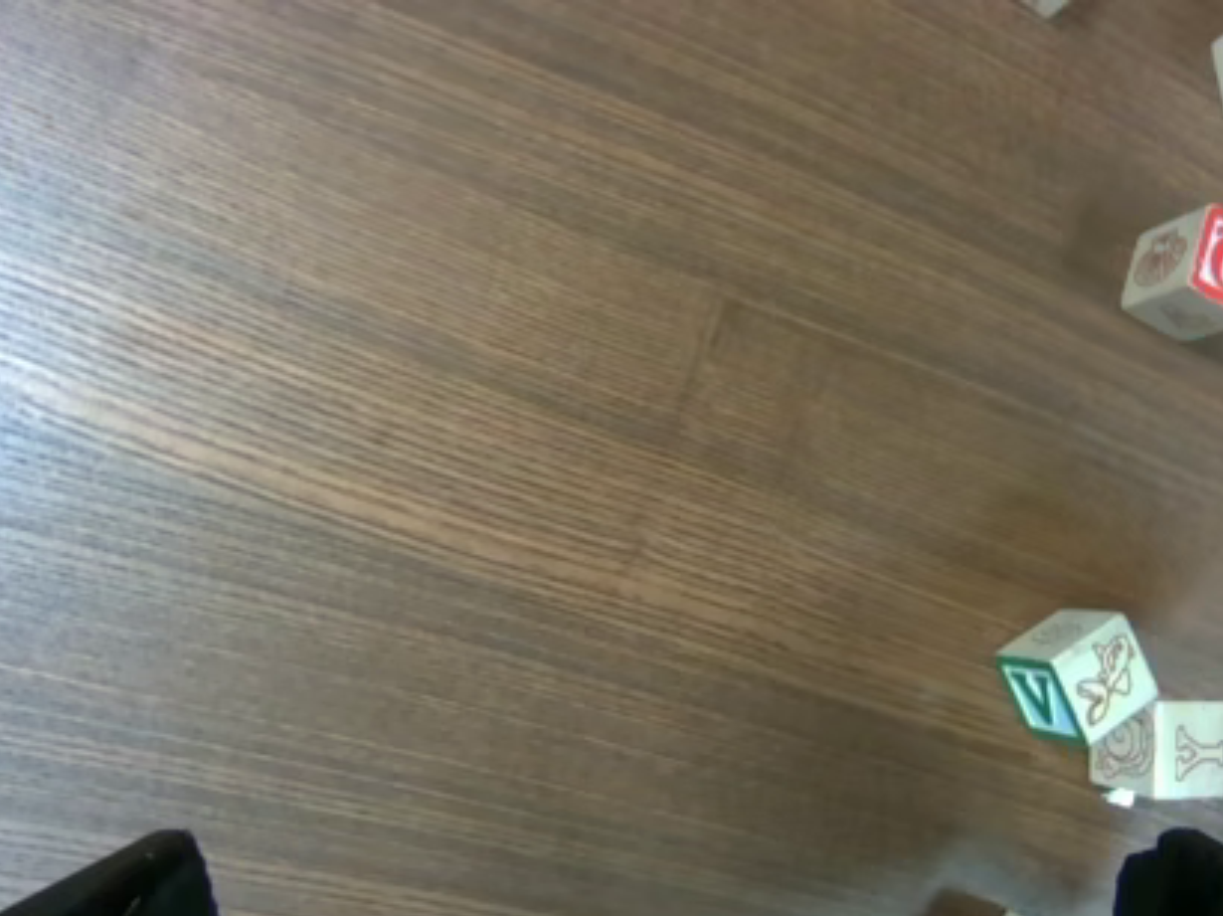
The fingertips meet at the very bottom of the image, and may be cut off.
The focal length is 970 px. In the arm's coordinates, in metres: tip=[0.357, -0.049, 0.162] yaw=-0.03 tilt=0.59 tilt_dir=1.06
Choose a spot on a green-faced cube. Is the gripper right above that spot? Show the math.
Green-faced cube: pixel (1075, 669)
Spot straight below the gripper: (484, 701)
Offset right in the picture ≈ 0.167 m
Offset up in the picture ≈ 0.008 m
Picture right, in the arm's axes = (cos(yaw), sin(yaw)) = (cos(-0.03), sin(-0.03)) = (1.000, -0.030)
Picture up, in the arm's axes = (-sin(yaw), cos(yaw)) = (0.030, 1.000)
Move = offset right × picture right + offset up × picture up = 0.167 × (1.000, -0.030) + 0.008 × (0.030, 1.000) = (0.167, 0.003) m
Target = tip + move = (0.357, -0.049) + (0.167, 0.003) = (0.524, -0.046) m
Length of the move = √(0.167² + 0.003²) = 0.167 m
Lined up (within 0.02 m)? 0.167 ≥ 0.02, so no
